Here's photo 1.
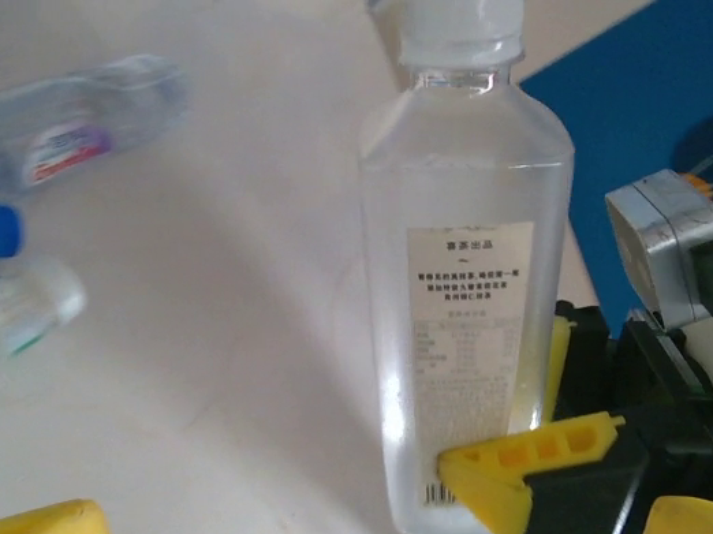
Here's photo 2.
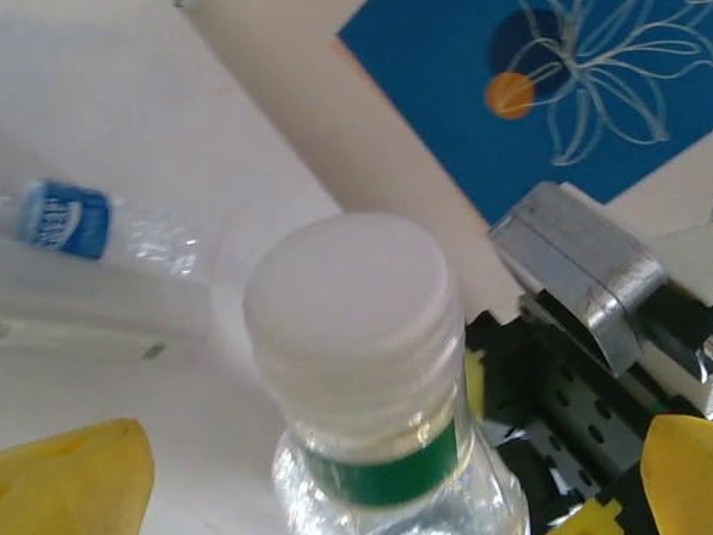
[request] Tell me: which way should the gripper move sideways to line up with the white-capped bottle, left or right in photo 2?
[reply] Left.
